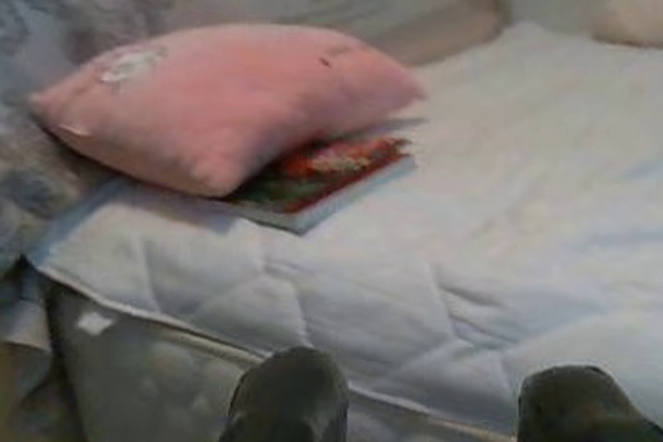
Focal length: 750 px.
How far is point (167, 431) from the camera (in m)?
0.72
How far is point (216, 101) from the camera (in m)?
0.68
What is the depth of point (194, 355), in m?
0.66
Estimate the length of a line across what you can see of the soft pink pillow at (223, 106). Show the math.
True size ≈ 36.3 cm
Edges: (71, 148), (397, 60)
Apparent size = sqrt((397 - 71)^2 + (148 - 60)^2) = 338 px
